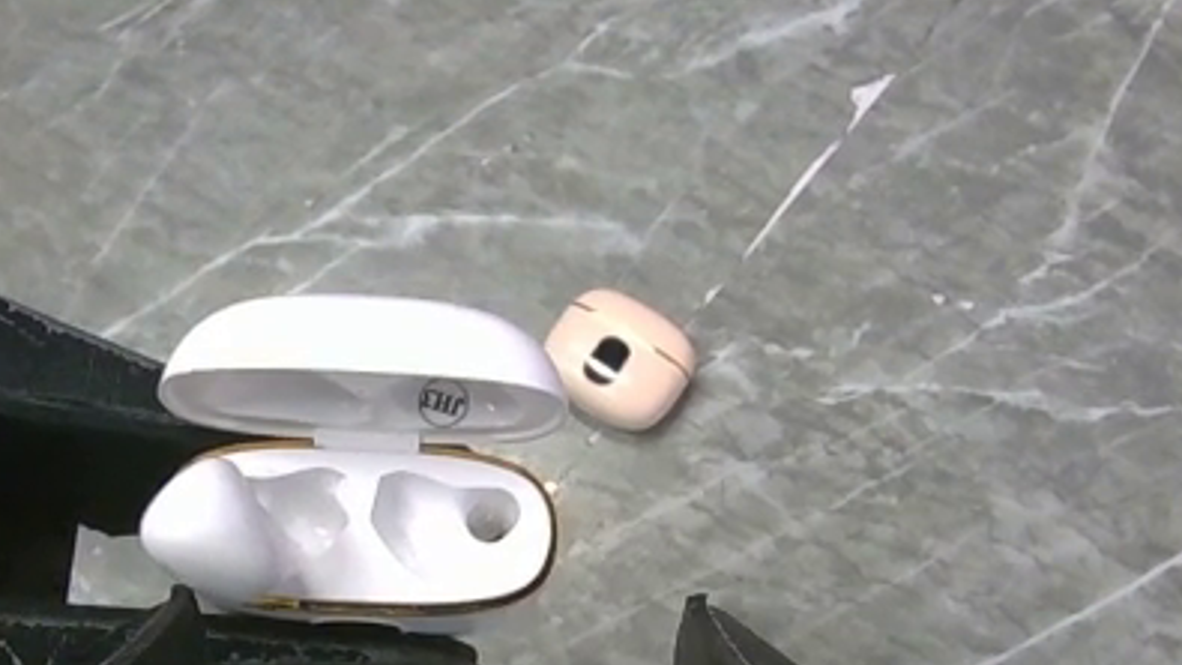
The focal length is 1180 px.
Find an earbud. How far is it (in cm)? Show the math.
Location: (210, 534)
Edges: (173, 480), (253, 599)
Apparent span = √((253 − 173)² + (599 − 480)²) = 143 px
Real span ≈ 1.9 cm
Depth = focal length × real span ÷ apparent span = 1180 × 1.9 ÷ 143 = 15.7 cm
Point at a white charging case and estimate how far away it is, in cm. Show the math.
Location: (366, 513)
Edges: (342, 618), (369, 299)
Apparent span = √((369 − 342)² + (618 − 299)²) = 320 px
Real span ≈ 4.2 cm
Depth = focal length × real span ÷ apparent span = 1180 × 4.2 ÷ 320 = 15.5 cm
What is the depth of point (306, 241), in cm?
48.5
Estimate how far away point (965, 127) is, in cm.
46.3
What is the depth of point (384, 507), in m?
0.159
